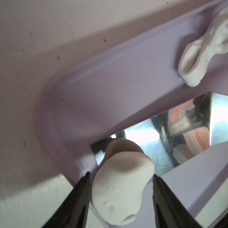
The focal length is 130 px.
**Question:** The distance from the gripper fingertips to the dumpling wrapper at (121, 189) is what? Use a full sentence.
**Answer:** The dumpling wrapper at (121, 189) lies roughly 0.6 cm from the fingertips.

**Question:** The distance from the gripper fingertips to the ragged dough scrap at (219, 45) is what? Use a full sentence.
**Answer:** The ragged dough scrap at (219, 45) lies roughly 15.3 cm from the fingertips.

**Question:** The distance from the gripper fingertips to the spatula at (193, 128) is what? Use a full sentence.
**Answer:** The spatula at (193, 128) lies roughly 9.5 cm from the fingertips.

